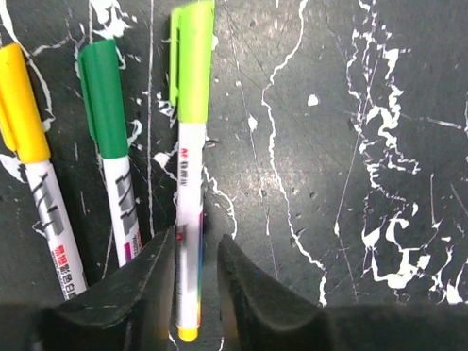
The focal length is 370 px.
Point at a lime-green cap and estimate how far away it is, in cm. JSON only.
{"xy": [192, 21], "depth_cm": 12.5}
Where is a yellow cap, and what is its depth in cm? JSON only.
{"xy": [3, 71], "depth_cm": 12.4}
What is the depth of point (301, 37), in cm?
14.4
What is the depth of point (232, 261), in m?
0.110
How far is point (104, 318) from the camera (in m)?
0.064
